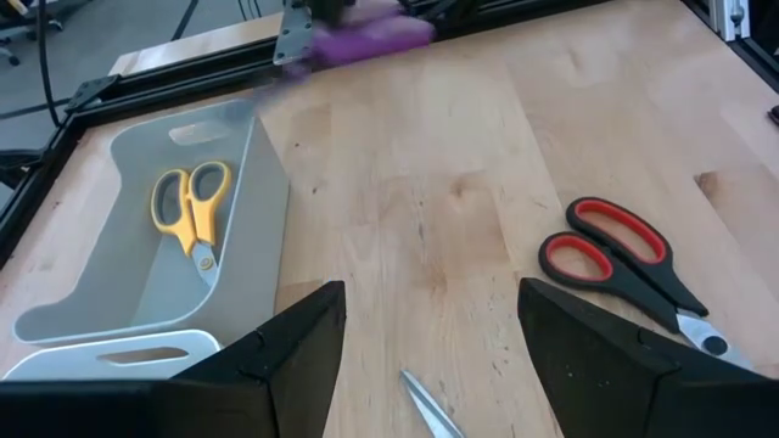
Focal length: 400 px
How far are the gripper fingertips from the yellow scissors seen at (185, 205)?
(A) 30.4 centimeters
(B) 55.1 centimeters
A

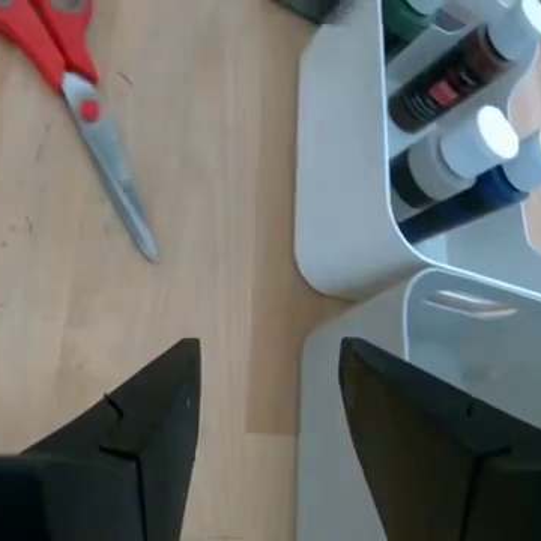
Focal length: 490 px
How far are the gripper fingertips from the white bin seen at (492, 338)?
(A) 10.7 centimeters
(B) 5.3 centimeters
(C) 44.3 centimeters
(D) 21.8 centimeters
D

